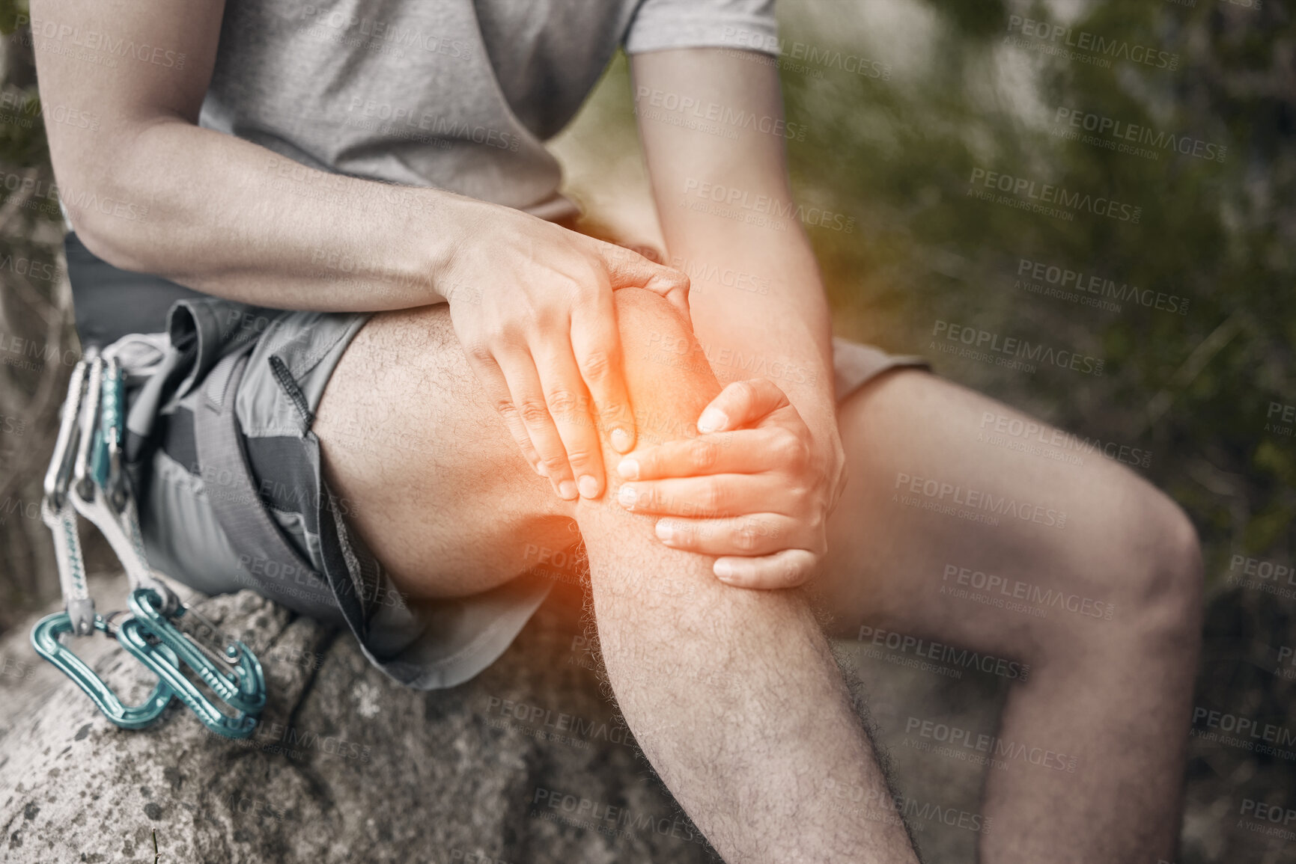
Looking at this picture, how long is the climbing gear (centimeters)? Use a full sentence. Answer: In the real world, the longest dimension of the climbing gear is about 22.8 centimetres.
